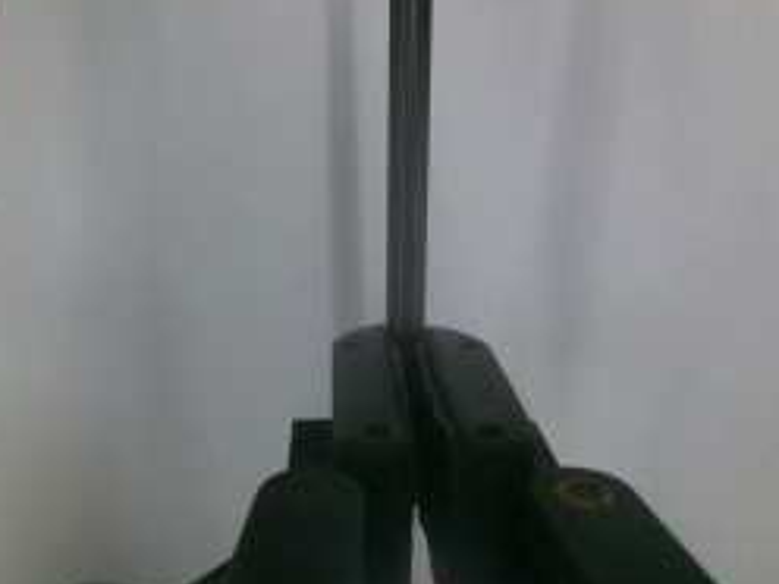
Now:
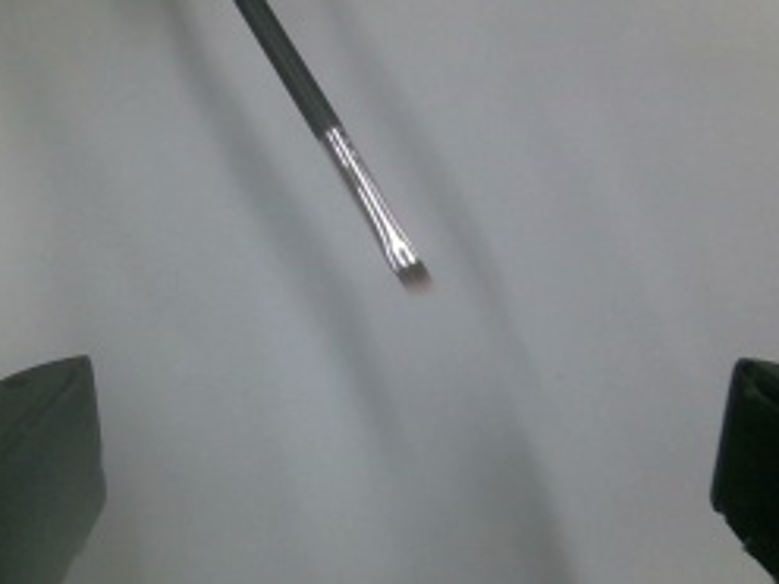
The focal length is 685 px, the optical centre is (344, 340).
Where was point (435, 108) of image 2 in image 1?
[719, 75]
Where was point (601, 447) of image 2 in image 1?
out of view
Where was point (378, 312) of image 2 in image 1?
[575, 326]
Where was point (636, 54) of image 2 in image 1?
out of view
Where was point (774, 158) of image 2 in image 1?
out of view
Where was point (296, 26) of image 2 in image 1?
out of view
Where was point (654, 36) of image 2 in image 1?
out of view
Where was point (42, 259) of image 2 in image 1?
[208, 168]
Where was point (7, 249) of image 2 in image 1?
[171, 148]
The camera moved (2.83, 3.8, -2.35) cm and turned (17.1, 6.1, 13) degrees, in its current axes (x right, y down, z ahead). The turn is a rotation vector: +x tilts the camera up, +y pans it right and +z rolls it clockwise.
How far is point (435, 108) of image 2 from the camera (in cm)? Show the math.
Same point in image 1: (719, 75)
Lens distortion: small
Without the rotation = (719, 75) rotated by (-17.1, -6.1, -13) degrees = (567, 237)
Shift in x = 567 − 435 = 132 px
Pixels from centre = 567 − 344 = 223 px
Depth = (focal length × move right − pixels from centre × move ahead) ÷ shift = (685 × 2.83 − 223 × (-2.35)) ÷ 132 = (1938.55 − (-524.05)) ÷ 132 = 2462.6 ÷ 132 = 18.7 cm
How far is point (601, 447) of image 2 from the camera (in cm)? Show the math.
Same point in image 1: out of view, so can't triangulate
Depth by eye ≈ 15.8 cm
